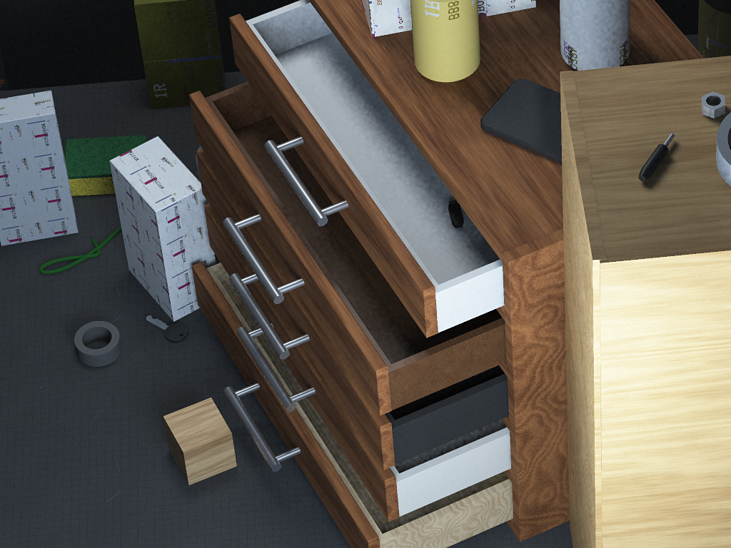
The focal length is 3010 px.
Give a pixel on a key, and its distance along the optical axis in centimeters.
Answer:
[170,330], 323.1 centimeters

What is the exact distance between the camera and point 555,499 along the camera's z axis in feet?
9.815

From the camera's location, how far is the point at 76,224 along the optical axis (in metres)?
3.336

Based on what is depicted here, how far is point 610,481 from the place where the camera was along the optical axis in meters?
2.617

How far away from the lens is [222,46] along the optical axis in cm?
379.9

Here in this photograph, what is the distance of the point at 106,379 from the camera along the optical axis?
10.476ft

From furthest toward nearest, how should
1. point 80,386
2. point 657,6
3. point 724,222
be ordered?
1. point 80,386
2. point 657,6
3. point 724,222

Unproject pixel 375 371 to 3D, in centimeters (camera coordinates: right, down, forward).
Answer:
(0.9, 8.9, 276.0)

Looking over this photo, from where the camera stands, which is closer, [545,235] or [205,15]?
[545,235]

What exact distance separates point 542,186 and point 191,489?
55.3 centimetres

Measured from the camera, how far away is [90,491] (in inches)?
121.75

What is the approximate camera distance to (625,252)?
241.5 cm

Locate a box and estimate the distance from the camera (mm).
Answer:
(162,224), 3134 mm

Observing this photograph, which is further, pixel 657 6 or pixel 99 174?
pixel 99 174

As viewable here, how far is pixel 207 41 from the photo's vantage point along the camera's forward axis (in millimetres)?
3394

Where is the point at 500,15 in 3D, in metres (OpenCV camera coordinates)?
(0.132, -0.252, 2.930)

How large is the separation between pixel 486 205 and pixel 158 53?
0.755 m

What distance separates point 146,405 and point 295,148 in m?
0.388

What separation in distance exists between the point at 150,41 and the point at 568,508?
2.510ft
